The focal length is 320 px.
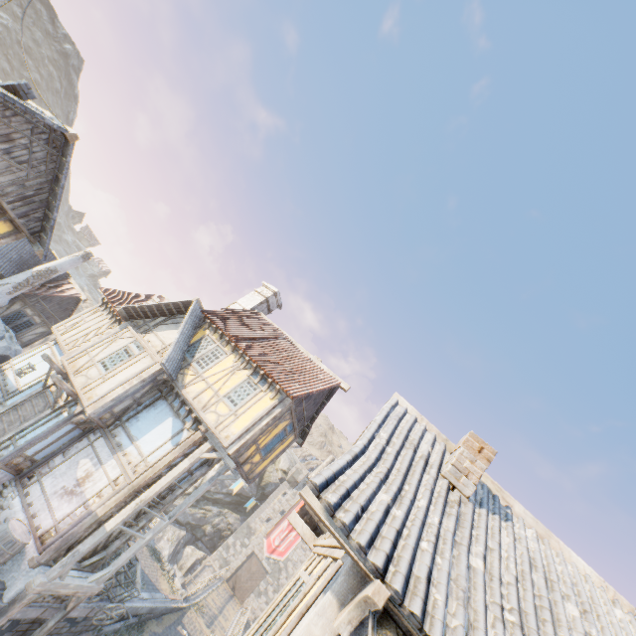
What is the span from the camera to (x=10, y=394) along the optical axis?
1509 centimetres

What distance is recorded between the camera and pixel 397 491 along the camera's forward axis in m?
4.39

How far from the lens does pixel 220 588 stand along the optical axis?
31734mm

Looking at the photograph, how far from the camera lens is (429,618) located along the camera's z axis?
10.1 ft

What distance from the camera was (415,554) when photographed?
3623 mm

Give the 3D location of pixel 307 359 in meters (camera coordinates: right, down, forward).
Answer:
(-0.54, 2.12, 16.34)

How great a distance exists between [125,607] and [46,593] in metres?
5.22

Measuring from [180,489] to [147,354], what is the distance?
5.94m

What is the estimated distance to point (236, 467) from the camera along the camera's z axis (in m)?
12.7

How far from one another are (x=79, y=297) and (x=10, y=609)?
812 inches

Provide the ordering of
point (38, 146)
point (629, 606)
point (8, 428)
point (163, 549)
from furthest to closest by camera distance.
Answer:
point (163, 549) > point (8, 428) > point (38, 146) > point (629, 606)

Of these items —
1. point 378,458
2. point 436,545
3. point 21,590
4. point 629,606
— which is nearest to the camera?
point 436,545

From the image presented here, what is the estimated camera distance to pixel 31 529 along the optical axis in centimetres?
1043

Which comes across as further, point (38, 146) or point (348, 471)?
point (38, 146)

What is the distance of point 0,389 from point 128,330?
686 cm

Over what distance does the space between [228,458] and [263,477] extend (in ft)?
123

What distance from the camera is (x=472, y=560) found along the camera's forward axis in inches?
164

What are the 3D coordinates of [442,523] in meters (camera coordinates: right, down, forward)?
(1.75, 2.88, 4.46)

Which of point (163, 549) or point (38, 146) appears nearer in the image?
point (38, 146)

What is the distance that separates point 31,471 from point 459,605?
1481 cm

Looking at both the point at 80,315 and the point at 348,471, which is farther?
the point at 80,315

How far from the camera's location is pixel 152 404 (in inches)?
528

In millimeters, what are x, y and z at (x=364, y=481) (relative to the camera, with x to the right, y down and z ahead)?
(603, 2133, 4148)
